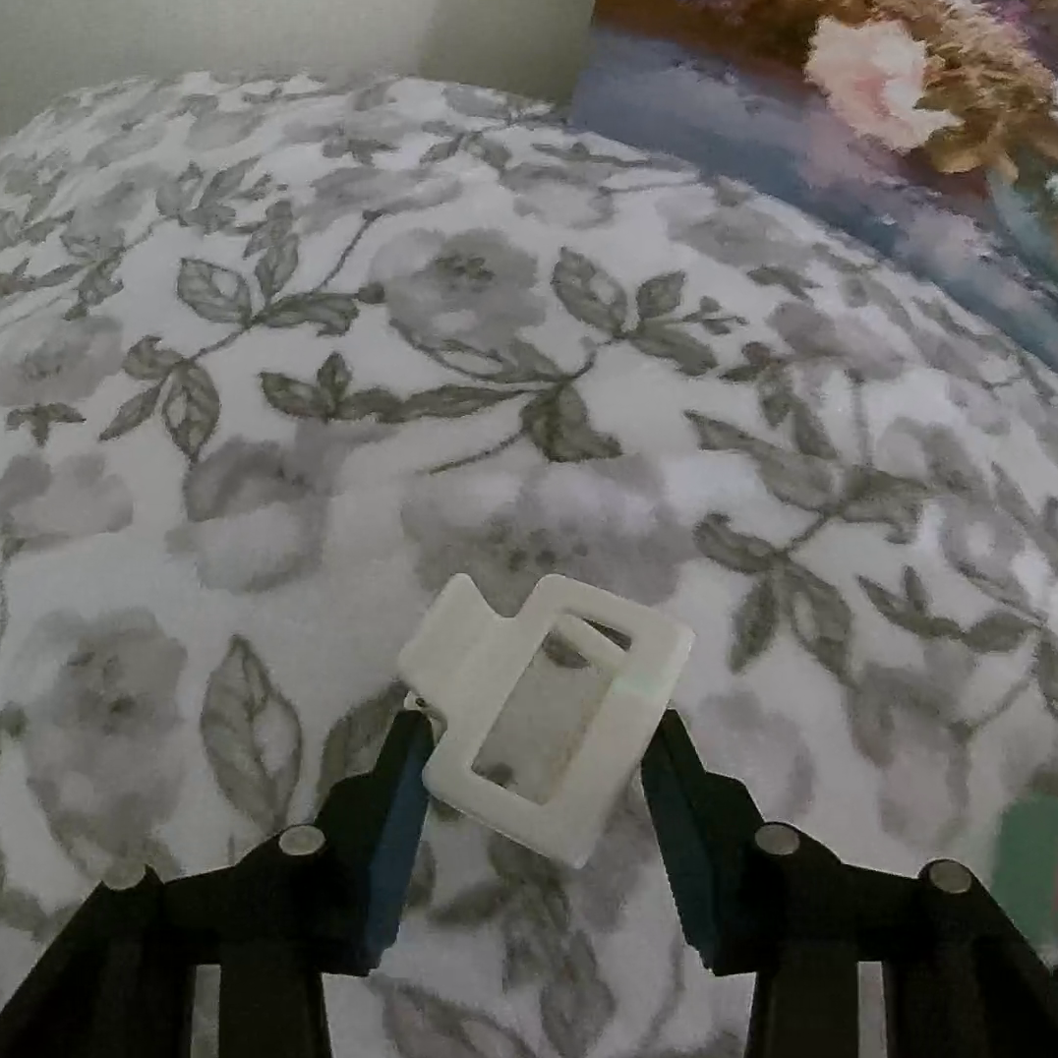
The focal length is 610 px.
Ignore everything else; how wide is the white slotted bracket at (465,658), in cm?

I'd say 4.8 centimetres.

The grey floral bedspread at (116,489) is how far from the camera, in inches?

About 6.0 inches from the camera.

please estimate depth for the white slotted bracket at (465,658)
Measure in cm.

Close to 11.6 centimetres.

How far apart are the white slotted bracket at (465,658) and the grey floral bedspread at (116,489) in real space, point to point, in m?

My estimate is 0.128 metres.

